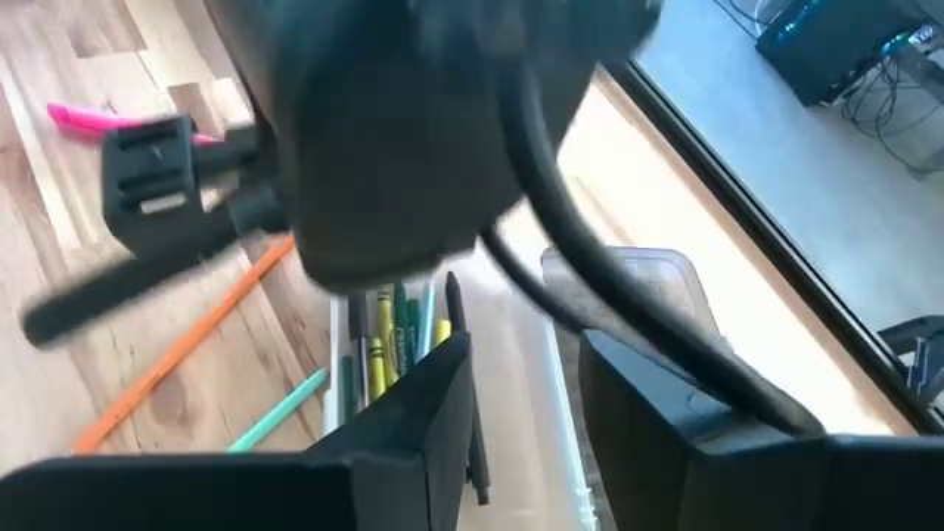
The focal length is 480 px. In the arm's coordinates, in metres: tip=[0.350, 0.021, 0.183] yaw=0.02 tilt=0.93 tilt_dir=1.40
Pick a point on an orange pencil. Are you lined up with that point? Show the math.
Orange pencil: pixel (123, 406)
Going straight down, the gripper lands at: (409, 472)
Gap right in the image ≈ -0.151 m
Gap up in the image ≈ 0.024 m
Image right, in the arm's axes = (cos(yaw), sin(yaw)) = (cos(0.02), sin(0.02)) = (1.000, 0.020)
Image up, in the arm's axes = (-sin(yaw), cos(yaw)) = (-0.020, 1.000)
Move = gap right × image right + gap up × image up = -0.151 × (1.000, 0.020) + 0.024 × (-0.020, 1.000) = (-0.151, 0.021) m
New position = tip + move = (0.350, 0.021) + (-0.151, 0.021) = (0.199, 0.042) m
Distance to move = √((-0.151)² + 0.021²) = 0.152 m
Lined up (within 0.02 m)? 0.152 ≥ 0.02, so no
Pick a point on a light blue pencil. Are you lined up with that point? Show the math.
Light blue pencil: pixel (276, 415)
Going straight down, the gripper lands at: (409, 472)
Gap right in the image ≈ -0.077 m
Gap up in the image ≈ 0.026 m
Image right, in the arm's axes = (cos(yaw), sin(yaw)) = (cos(0.02), sin(0.02)) = (1.000, 0.020)
Image up, in the arm's axes = (-sin(yaw), cos(yaw)) = (-0.020, 1.000)
Move = gap right × image right + gap up × image up = -0.077 × (1.000, 0.020) + 0.026 × (-0.020, 1.000) = (-0.078, 0.024) m
New position = tip + move = (0.350, 0.021) + (-0.078, 0.024) = (0.272, 0.045) m
Distance to move = √((-0.078)² + 0.024²) = 0.082 m
Lined up (within 0.02 m)? 0.082 ≥ 0.02, so no
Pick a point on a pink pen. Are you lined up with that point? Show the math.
Pink pen: pixel (86, 123)
Going straight down, the gripper lands at: (409, 472)
Gap right in the image ≈ -0.228 m
Gap up in the image ≈ 0.197 m
Image right, in the arm's axes = (cos(yaw), sin(yaw)) = (cos(0.02), sin(0.02)) = (1.000, 0.020)
Image up, in the arm's axes = (-sin(yaw), cos(yaw)) = (-0.020, 1.000)
Move = gap right × image right + gap up × image up = -0.228 × (1.000, 0.020) + 0.197 × (-0.020, 1.000) = (-0.232, 0.192) m
New position = tip + move = (0.350, 0.021) + (-0.232, 0.192) = (0.118, 0.213) m
Distance to move = √((-0.232)² + 0.192²) = 0.301 m
Lined up (within 0.02 m)? 0.301 ≥ 0.02, so no
